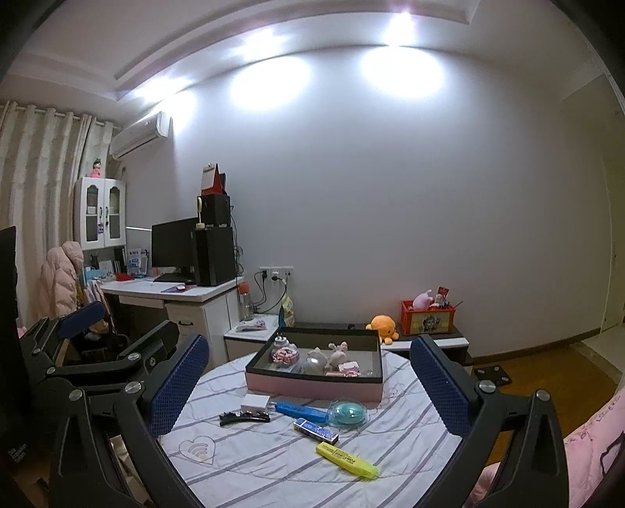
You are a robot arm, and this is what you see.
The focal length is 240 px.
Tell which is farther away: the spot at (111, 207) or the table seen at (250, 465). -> The spot at (111, 207).
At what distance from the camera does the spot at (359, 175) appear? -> ~1.44 m.
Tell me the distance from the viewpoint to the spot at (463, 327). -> ~1.42 m.
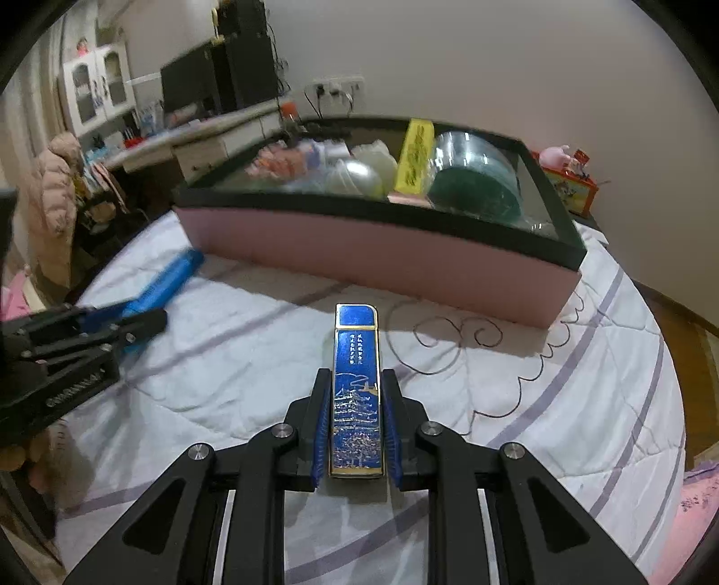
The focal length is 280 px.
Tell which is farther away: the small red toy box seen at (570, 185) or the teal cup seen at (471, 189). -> The small red toy box.
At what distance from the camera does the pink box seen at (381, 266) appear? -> ~0.15 m.
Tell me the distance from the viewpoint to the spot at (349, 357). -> ~0.11 m.
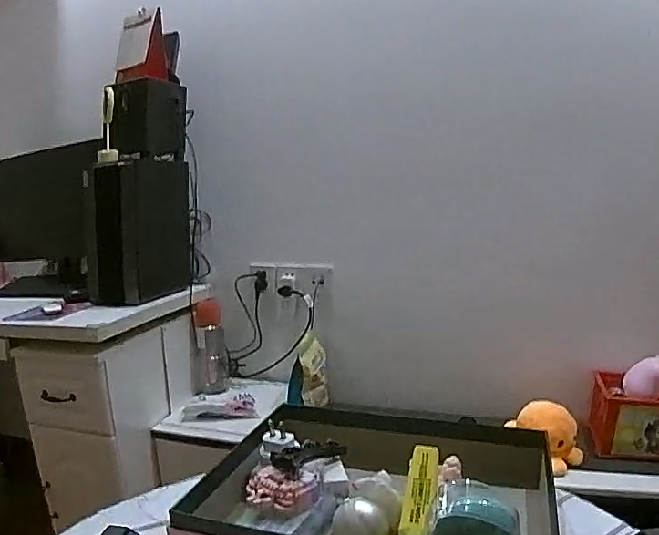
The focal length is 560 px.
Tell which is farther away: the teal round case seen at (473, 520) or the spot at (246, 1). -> The spot at (246, 1).
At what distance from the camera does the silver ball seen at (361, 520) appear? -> ~0.38 m.
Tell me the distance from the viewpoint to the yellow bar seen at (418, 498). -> ~0.40 m.
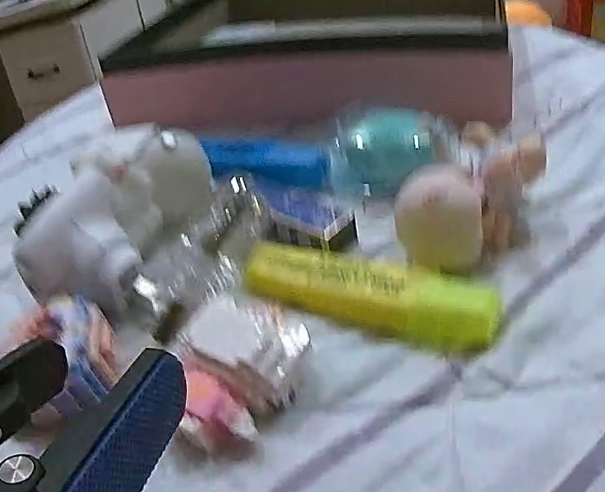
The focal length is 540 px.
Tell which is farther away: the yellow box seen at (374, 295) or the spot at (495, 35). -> The spot at (495, 35).
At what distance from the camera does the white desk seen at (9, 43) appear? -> ~1.11 m.
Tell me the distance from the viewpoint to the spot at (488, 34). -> ~0.26 m.
